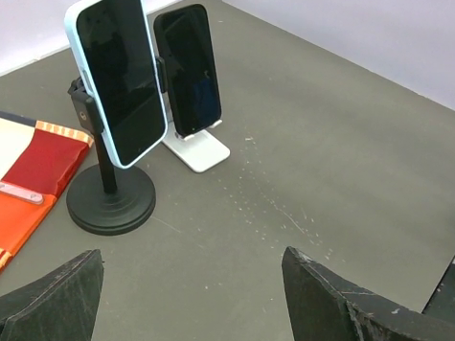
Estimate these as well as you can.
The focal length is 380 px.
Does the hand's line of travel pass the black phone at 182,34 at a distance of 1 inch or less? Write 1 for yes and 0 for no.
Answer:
0
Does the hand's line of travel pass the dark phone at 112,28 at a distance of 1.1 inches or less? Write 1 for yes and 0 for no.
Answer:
0
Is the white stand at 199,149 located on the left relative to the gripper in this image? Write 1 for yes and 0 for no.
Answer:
0
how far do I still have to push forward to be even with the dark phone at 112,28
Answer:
8.5 inches.
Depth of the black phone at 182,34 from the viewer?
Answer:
Looks like 17.2 inches.
